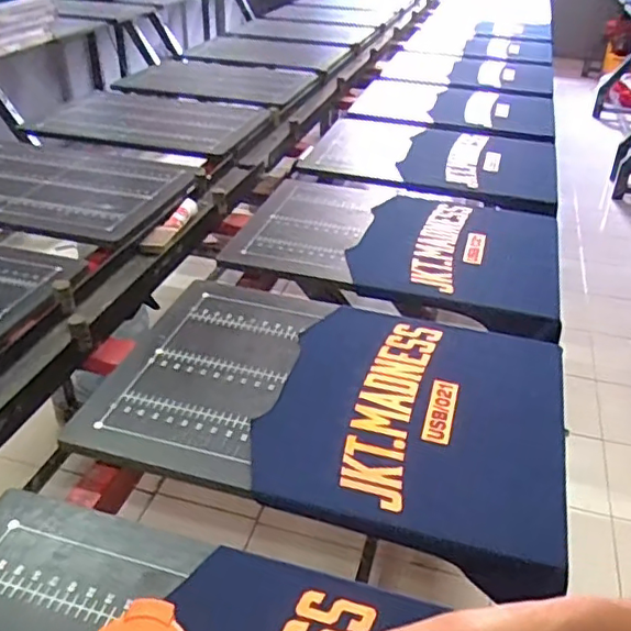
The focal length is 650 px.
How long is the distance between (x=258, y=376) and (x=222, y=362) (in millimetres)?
63

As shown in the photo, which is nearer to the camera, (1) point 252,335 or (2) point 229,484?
(2) point 229,484

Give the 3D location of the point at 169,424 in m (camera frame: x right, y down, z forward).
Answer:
(-0.187, 0.140, 0.829)

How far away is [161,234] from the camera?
1.22 metres

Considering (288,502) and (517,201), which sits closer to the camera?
(288,502)

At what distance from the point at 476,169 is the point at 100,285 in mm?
978

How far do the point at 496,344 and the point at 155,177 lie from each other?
3.105 ft

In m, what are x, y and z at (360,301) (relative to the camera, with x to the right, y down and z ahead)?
(0.080, -0.025, 1.163)

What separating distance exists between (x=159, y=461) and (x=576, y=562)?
146.5 cm

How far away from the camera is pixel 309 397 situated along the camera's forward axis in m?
0.88

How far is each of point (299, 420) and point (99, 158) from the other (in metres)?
1.17

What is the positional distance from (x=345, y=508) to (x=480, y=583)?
164 mm

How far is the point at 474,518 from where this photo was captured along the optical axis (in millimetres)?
721

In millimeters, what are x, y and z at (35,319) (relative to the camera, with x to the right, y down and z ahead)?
(-448, 6, 1035)

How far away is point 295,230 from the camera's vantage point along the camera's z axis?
1.32 meters

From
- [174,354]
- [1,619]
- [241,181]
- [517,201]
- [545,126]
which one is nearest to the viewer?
[1,619]

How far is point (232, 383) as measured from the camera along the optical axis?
902 millimetres

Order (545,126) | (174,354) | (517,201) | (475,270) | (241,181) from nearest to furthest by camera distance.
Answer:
(174,354), (475,270), (517,201), (241,181), (545,126)

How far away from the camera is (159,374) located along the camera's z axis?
91.7 cm

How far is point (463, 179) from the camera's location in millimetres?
1642

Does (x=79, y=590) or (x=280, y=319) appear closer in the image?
(x=79, y=590)

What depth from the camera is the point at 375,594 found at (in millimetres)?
636

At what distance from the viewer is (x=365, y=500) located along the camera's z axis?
73.4 centimetres
